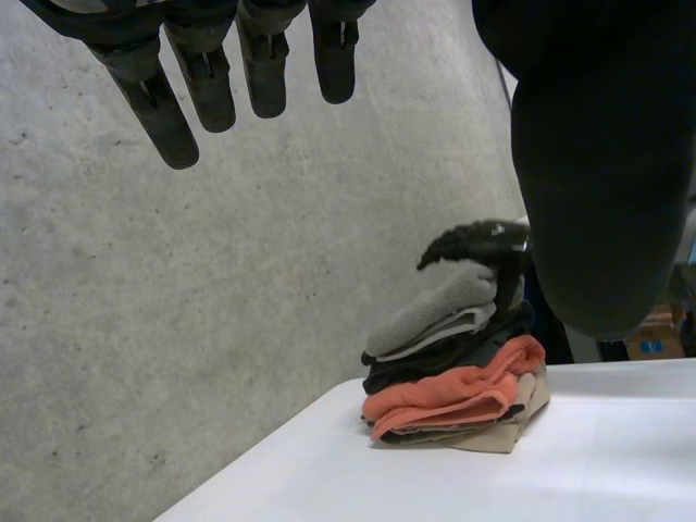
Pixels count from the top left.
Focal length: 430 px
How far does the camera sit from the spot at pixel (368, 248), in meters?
Close to 1.165 meters.
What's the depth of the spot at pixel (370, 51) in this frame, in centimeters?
139.4 centimeters, roughly.
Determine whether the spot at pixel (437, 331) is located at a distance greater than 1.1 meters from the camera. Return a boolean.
False
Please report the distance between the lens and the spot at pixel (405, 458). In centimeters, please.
That's 56.1 centimeters.
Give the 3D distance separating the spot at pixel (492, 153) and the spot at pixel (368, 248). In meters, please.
That's roughly 1.307 meters.
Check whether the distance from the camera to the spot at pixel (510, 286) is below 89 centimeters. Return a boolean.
True
